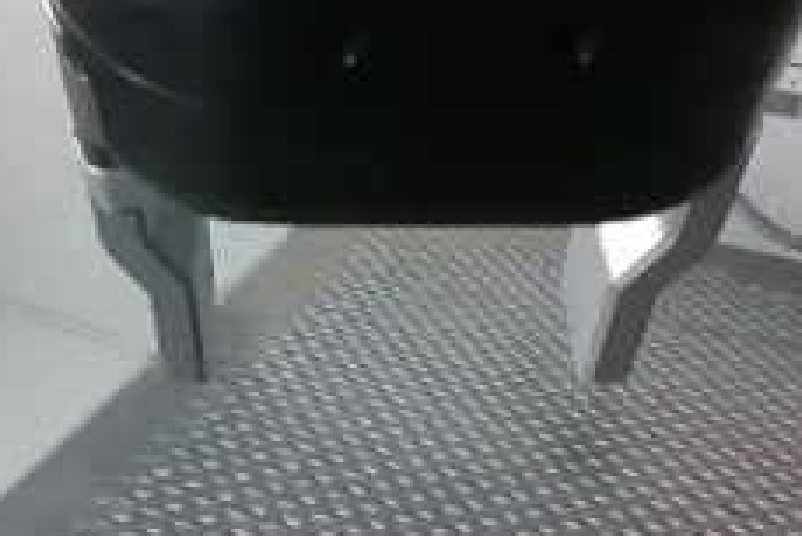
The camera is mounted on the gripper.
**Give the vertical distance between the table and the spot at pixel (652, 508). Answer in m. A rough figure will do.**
It's 0.00 m up.

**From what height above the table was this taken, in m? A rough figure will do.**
The camera is at 0.38 m.

